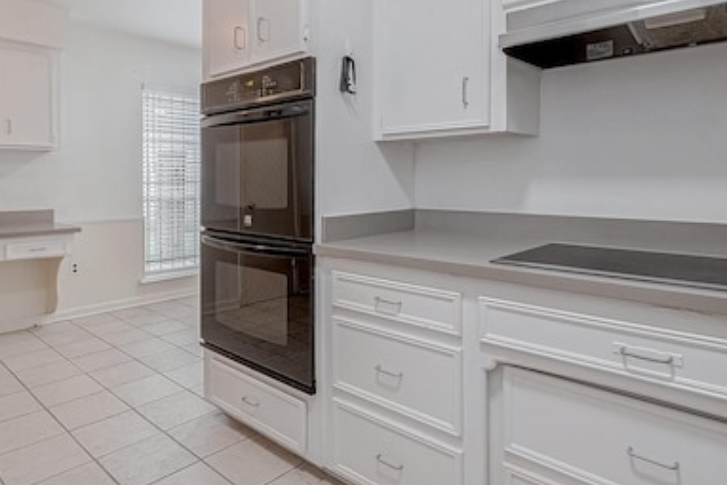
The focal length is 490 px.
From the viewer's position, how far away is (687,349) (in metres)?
1.28

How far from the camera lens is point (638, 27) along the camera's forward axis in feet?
4.98

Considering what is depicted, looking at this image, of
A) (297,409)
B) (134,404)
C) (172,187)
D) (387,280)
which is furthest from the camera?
(172,187)

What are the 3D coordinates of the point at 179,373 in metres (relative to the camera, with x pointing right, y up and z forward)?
(-1.14, -0.78, 2.99)

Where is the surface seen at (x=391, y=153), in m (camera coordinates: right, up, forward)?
(0.11, 0.42, 2.25)

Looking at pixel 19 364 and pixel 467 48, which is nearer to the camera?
pixel 467 48

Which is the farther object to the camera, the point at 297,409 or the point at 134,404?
the point at 134,404

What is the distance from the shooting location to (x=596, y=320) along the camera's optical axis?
4.53 feet

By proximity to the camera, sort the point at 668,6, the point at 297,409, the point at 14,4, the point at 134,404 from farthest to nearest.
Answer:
1. the point at 14,4
2. the point at 134,404
3. the point at 297,409
4. the point at 668,6

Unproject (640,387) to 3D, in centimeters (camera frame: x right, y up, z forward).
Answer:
(66, -33, 135)

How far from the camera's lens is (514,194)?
2.12m

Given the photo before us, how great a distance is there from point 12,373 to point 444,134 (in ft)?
9.61

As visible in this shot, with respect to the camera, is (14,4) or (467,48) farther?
(14,4)

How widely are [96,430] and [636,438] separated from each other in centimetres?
218

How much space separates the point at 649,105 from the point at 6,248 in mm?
3809

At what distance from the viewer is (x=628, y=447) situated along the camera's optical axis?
141 cm

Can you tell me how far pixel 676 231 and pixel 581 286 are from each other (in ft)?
2.15

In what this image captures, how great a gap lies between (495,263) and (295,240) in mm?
774

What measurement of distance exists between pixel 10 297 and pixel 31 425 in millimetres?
1793

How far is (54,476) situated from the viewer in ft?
6.41

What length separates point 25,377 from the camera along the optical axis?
2834 millimetres

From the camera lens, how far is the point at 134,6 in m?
3.38

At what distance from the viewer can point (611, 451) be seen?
4.70 feet
